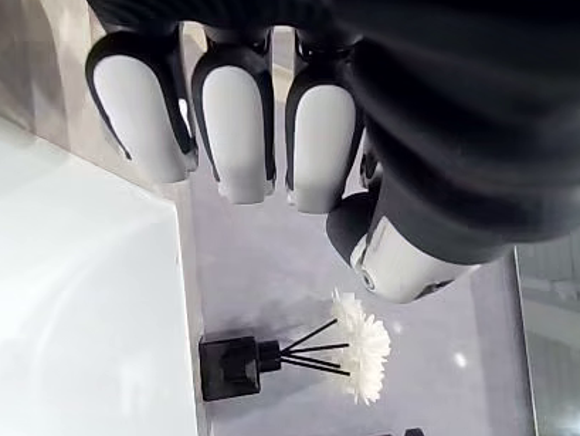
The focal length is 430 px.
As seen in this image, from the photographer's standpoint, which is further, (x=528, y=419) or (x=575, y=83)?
(x=528, y=419)

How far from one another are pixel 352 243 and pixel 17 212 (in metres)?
0.077

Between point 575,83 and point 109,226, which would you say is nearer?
point 575,83

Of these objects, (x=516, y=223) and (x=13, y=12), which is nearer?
(x=516, y=223)

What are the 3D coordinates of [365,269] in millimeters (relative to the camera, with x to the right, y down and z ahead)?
(20, 14, 113)

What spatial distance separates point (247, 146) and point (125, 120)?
0.095 feet

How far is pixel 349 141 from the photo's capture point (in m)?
0.100

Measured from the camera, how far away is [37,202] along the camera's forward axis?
0.094 meters

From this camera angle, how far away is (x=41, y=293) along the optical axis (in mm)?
110

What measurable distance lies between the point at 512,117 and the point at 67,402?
140 mm

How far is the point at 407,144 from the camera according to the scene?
7.7 centimetres

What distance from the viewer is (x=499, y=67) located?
0.190ft

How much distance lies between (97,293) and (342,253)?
0.072 m

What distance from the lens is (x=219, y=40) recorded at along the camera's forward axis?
0.297 feet

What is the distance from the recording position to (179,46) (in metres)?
0.096

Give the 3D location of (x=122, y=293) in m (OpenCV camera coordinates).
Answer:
(-0.056, 0.025, 0.147)

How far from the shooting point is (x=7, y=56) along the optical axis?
12.1cm

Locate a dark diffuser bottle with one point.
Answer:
(231,367)
